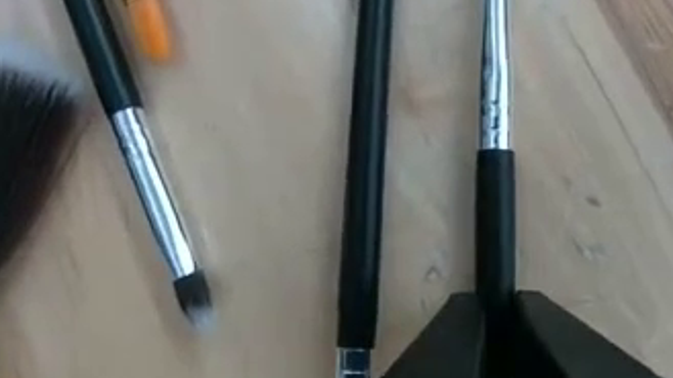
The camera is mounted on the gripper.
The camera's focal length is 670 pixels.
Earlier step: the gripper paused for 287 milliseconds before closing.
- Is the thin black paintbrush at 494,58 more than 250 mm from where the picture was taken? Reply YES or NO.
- NO
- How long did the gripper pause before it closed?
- 287 milliseconds
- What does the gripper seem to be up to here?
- It seems to be picking up or putting down a slim black-and-silver brush.
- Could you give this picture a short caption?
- Gripper among black-and-silver brushes
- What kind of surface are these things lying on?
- A light wooden surface
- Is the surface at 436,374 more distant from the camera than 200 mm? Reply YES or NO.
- NO
